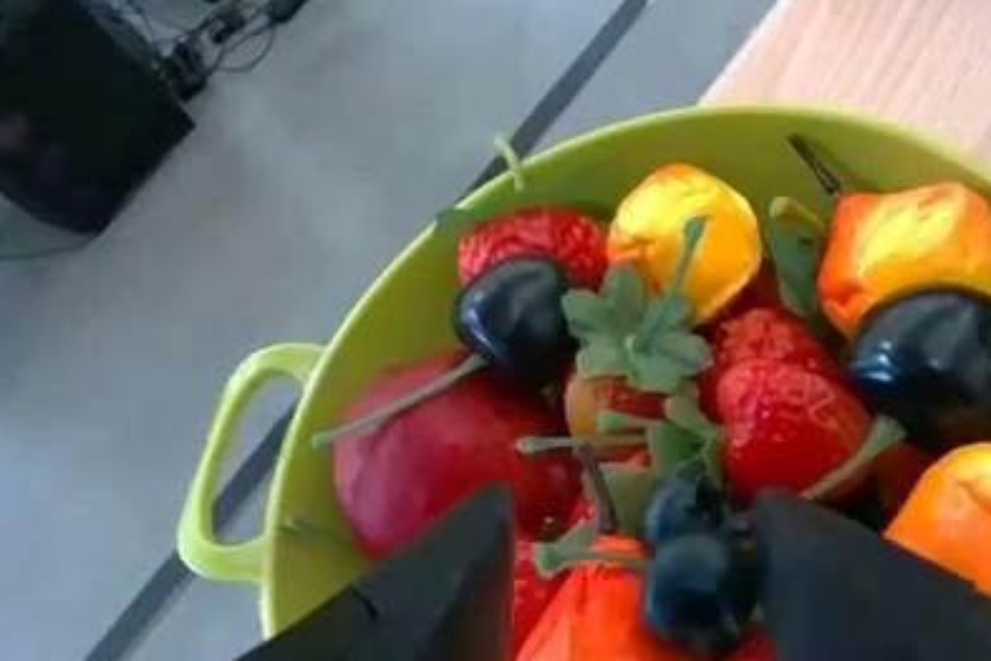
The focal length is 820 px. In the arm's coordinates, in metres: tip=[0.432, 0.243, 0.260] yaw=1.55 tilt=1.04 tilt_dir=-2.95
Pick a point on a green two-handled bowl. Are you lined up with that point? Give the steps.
Green two-handled bowl: at (379, 346)
Spot straight below the gripper: (656, 549)
Offset right in the image: about -0.060 m
Offset up in the image: about 0.061 m
Image right, in the arm's axes = (cos(yaw), sin(yaw)) = (cos(1.55), sin(1.55)) = (0.021, 1.000)
Image up, in the arm's axes = (-sin(yaw), cos(yaw)) = (-1.000, 0.021)
Move = offset right * image right + offset up * image up = -0.060 * (0.021, 1.000) + 0.061 * (-1.000, 0.021) = (-0.062, -0.059) m
Target = tip + move = (0.432, 0.243) + (-0.062, -0.059) = (0.370, 0.184) m
Length of the move = sqrt((-0.062)^2 + (-0.059)^2) = 0.086 m
Lined up (within 0.02 m)? 0.086 >= 0.02, so no
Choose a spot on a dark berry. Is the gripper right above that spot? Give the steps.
Dark berry: at (702, 584)
Spot straight below the gripper: (656, 549)
Offset right in the image: about 0.006 m
Offset up in the image: about -0.006 m
Image right, in the arm's axes = (cos(yaw), sin(yaw)) = (cos(1.55), sin(1.55)) = (0.021, 1.000)
Image up, in the arm's axes = (-sin(yaw), cos(yaw)) = (-1.000, 0.021)
Move = offset right * image right + offset up * image up = 0.006 * (0.021, 1.000) + (-0.006) * (-1.000, 0.021) = (0.006, 0.006) m
Target = tip + move = (0.432, 0.243) + (0.006, 0.006) = (0.438, 0.249) m
Length of the move = sqrt(0.006^2 + 0.006^2) = 0.008 m
Lined up (within 0.02 m)? 0.008 < 0.02, so yes
